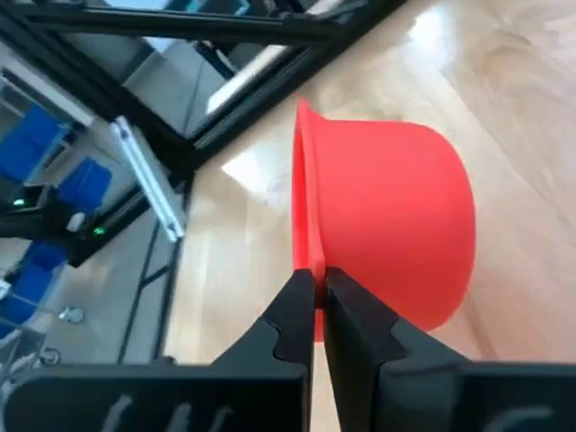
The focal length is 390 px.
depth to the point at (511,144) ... 8 inches
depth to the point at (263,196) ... 13 inches
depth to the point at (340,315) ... 3 inches
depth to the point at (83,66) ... 16 inches
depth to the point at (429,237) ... 5 inches
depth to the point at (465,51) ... 11 inches
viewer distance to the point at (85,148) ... 158 inches
